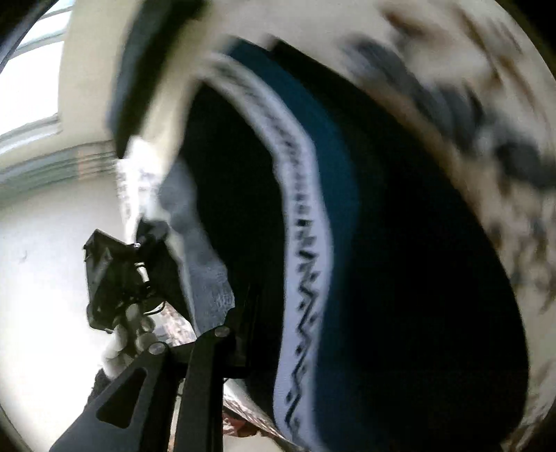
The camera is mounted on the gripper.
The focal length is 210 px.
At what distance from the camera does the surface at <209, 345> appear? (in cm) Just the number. 6.6
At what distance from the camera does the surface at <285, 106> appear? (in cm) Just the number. 7.1
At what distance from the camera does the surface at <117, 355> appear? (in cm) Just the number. 15.4
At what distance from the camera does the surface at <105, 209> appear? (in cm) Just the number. 152.3
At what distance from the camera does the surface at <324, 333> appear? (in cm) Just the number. 5.3
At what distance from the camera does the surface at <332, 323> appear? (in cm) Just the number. 5.4
